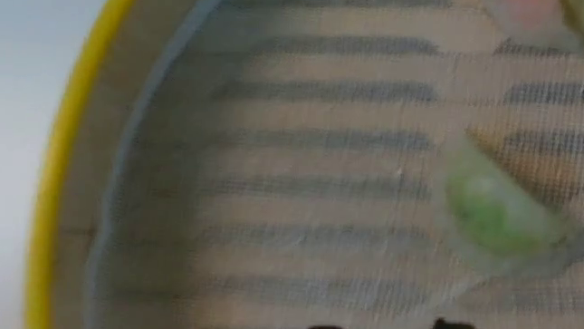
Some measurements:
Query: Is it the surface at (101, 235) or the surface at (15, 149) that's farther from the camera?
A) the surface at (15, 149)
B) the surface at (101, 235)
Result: A)
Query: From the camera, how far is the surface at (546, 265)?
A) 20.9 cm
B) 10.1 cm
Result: A)
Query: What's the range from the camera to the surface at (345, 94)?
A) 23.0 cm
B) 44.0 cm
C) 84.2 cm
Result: A)
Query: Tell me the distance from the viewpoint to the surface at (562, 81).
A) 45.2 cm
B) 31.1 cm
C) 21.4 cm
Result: C)
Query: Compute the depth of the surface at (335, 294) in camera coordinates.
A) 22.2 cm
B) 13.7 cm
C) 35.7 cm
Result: A)
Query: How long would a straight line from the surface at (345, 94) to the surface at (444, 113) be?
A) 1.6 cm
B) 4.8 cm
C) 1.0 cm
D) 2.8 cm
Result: D)
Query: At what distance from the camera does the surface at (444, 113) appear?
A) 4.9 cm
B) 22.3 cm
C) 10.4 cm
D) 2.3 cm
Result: B)
